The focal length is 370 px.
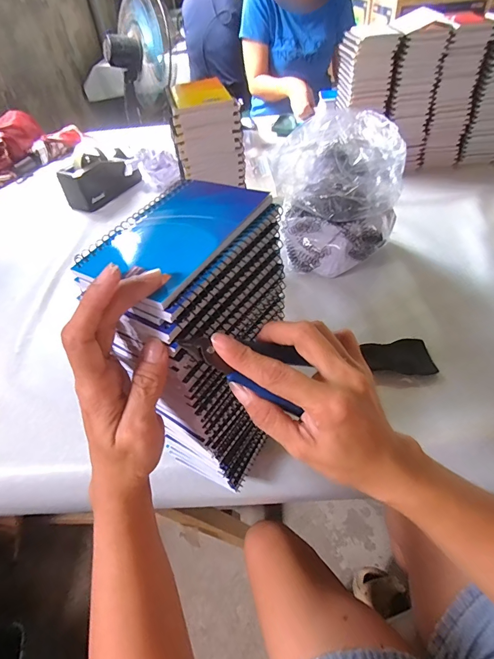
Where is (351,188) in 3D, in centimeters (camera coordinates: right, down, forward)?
(14.4, -19.4, 50.1)

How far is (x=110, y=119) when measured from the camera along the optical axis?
2.25 metres

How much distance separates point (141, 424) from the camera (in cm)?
21.1

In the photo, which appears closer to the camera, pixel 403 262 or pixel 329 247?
pixel 329 247

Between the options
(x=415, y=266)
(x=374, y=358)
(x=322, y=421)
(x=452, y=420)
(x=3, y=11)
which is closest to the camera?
(x=322, y=421)

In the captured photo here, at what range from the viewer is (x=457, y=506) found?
0.786 ft

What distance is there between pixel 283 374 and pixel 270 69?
1.42 meters

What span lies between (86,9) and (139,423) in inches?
110.89

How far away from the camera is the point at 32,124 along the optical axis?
1.09 m

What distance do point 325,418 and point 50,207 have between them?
0.98 m

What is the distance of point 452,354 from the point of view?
50.5 centimetres

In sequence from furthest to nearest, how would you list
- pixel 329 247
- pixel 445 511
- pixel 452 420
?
pixel 329 247
pixel 452 420
pixel 445 511

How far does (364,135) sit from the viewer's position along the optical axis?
55.9 cm

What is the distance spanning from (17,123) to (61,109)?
980 mm

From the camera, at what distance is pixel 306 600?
479 mm

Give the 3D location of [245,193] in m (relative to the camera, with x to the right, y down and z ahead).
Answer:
(-0.001, -0.106, 0.285)

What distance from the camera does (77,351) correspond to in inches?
7.66

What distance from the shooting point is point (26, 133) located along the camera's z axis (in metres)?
1.06

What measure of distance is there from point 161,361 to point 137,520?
4.43 inches

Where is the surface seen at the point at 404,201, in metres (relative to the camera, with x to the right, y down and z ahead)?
(0.349, -0.284, 0.808)

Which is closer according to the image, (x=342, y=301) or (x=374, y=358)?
(x=374, y=358)

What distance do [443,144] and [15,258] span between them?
1.00m

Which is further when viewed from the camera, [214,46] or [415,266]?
[214,46]
